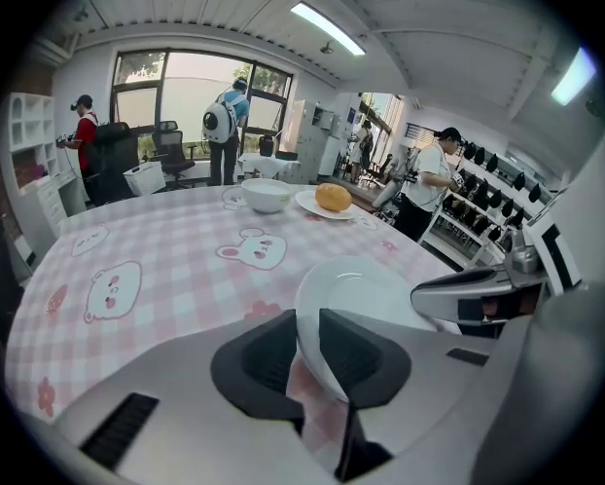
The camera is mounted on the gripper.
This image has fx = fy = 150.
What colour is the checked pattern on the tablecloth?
Pink and white
Which would the camera see as farther away: the surface at (217, 280) or the surface at (347, 240)?
My answer is the surface at (347, 240).
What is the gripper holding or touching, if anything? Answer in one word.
Plate
how far the surface at (419, 303) from the white plate seen at (370, 288)
In centimetres, please. No need to be exact.
Straight line: 6 cm.
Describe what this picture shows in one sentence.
A gripper is over a table with a checked cartoon-animal tablecloth, a bowl and plates, in a bright workroom where several people are standing in the background.
Would you say the surface at (370, 201) or the surface at (419, 303) is farther from the camera?
the surface at (370, 201)
